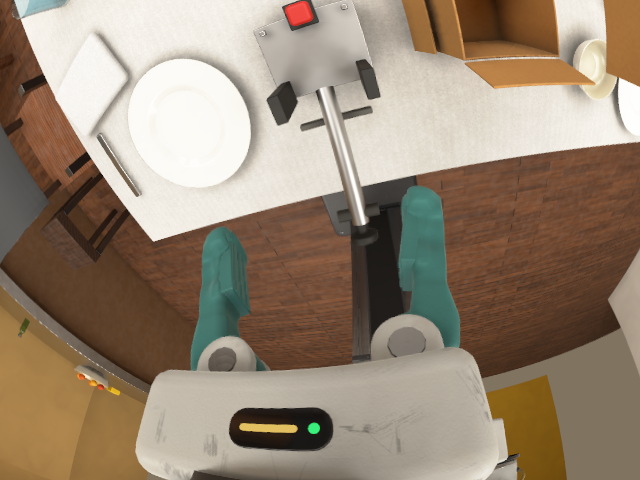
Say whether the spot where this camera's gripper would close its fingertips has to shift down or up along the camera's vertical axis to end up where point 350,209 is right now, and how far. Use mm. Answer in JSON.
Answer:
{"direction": "up", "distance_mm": 31}

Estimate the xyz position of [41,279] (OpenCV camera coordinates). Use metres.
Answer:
(-1.853, 0.263, 1.171)

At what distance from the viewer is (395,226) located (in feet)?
3.480

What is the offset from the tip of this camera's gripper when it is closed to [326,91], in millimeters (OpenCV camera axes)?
(8, -159, 157)

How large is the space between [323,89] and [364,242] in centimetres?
18.8

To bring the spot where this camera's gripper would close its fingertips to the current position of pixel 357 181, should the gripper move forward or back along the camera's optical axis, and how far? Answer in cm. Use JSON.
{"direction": "forward", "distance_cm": 19.9}

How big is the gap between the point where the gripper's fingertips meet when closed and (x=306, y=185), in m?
0.419

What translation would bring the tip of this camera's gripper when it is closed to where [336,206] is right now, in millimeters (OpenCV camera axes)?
(71, -137, 1058)

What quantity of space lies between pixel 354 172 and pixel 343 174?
13 millimetres

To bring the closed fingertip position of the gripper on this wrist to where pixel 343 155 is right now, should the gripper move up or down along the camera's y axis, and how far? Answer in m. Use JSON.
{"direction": "up", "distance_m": 0.090}

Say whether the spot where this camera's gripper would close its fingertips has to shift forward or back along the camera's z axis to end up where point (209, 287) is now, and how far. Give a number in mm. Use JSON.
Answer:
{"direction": "back", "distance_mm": 25}

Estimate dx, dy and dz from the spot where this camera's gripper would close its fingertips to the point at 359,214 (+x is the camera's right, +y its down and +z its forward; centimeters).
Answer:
(4.8, -2.4, 21.1)

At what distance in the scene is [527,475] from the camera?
107.64 inches

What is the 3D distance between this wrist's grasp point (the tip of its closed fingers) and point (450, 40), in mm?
290

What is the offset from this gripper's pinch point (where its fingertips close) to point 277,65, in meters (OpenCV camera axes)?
(-0.054, -0.219, 0.184)

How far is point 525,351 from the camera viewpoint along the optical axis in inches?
114.41

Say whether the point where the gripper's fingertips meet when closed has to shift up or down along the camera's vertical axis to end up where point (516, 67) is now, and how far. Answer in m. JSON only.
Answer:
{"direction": "up", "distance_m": 0.172}

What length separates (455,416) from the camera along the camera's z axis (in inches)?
1.34

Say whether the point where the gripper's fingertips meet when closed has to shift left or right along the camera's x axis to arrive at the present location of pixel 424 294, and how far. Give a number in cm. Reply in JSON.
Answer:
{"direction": "right", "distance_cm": 3.0}

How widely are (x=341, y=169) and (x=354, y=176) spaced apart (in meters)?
0.017
